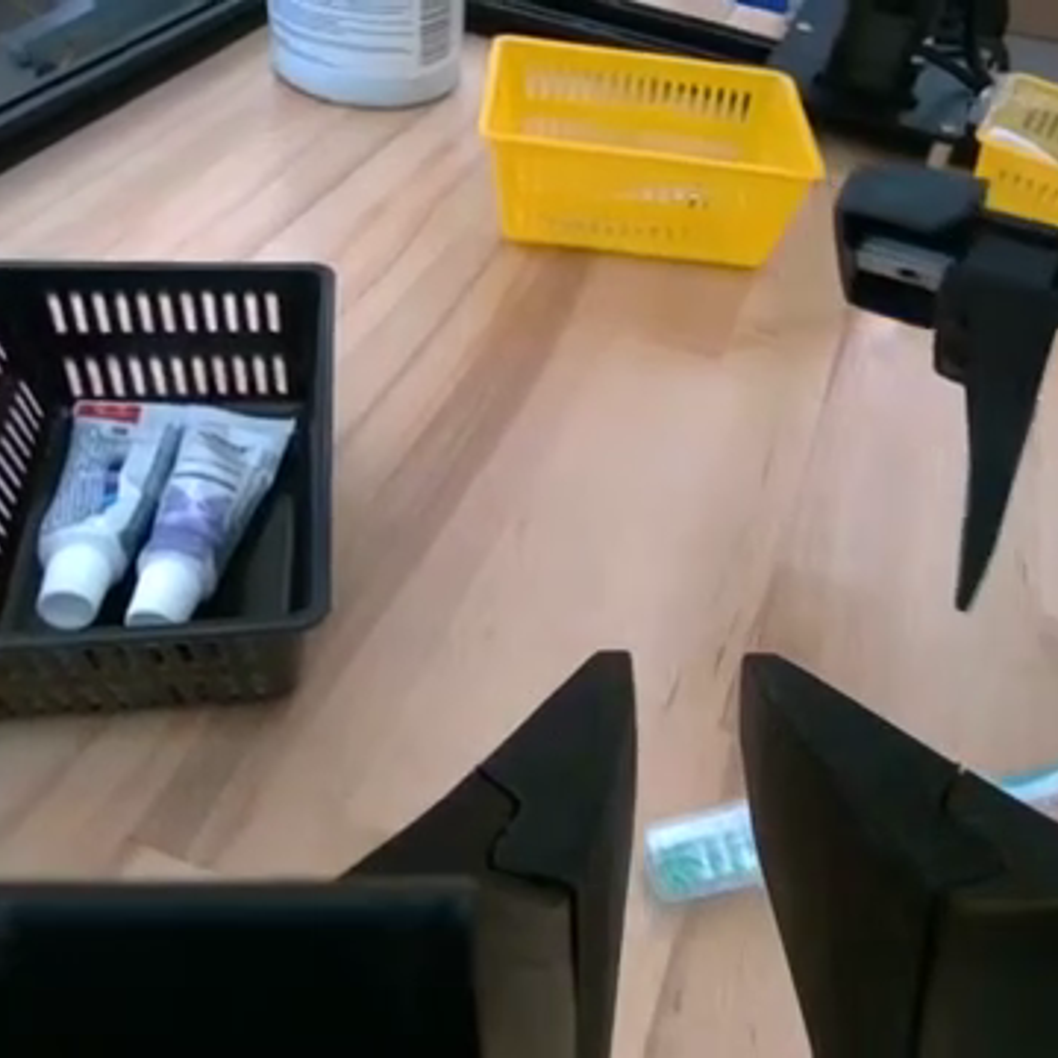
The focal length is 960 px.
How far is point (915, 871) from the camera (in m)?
0.061
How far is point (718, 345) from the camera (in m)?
0.419
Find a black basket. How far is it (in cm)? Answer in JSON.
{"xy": [63, 333], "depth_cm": 31.8}
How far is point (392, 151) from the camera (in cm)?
49.6
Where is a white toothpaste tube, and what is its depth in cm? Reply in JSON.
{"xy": [233, 442], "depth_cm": 32.0}
